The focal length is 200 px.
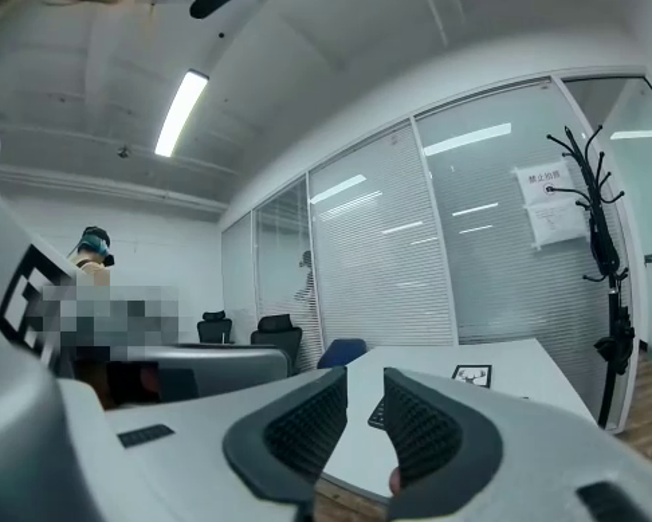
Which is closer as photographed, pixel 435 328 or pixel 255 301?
pixel 435 328

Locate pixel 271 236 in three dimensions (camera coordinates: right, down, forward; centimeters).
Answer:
(-64.1, -28.3, 238.8)

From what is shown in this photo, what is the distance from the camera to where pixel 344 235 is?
64.28 inches

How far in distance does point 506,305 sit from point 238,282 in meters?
3.108

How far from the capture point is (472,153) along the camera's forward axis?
3.220 ft

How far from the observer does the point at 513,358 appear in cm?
58.5

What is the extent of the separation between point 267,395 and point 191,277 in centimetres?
380.3

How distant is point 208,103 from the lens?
232.9 centimetres

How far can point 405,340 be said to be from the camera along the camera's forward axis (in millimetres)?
1212

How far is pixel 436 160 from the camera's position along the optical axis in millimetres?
1150

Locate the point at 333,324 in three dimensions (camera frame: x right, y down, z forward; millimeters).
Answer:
(53, 525, 1643)

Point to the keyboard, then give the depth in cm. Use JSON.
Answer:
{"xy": [376, 415], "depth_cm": 49.0}

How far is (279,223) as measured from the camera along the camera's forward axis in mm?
2297

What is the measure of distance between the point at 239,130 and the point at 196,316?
9.747 ft

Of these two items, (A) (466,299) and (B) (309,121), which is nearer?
(A) (466,299)

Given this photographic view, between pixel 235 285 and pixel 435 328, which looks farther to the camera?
pixel 235 285

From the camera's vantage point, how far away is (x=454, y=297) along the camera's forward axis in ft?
3.396

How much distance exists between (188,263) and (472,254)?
387.6cm
